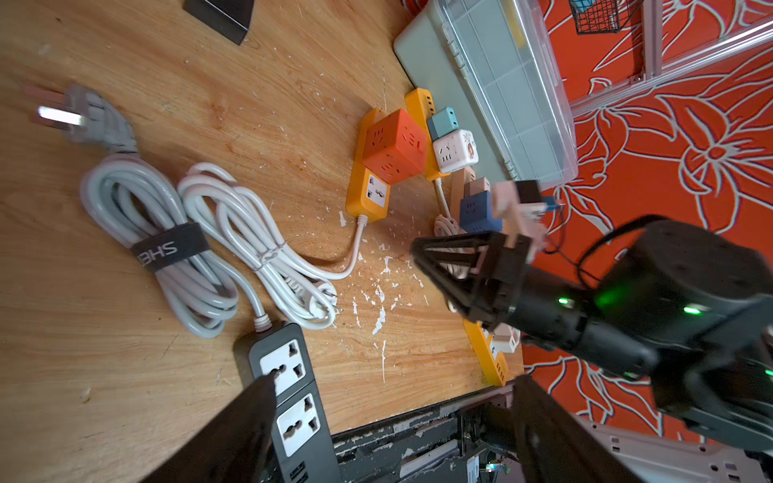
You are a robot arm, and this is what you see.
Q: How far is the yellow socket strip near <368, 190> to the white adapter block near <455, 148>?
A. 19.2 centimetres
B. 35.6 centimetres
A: A
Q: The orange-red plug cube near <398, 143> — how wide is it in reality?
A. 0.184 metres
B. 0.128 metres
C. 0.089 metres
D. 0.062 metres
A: C
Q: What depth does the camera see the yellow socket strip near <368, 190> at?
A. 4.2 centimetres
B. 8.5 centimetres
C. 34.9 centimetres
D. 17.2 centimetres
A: C
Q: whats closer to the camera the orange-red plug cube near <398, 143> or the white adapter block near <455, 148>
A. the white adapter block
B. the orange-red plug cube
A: B
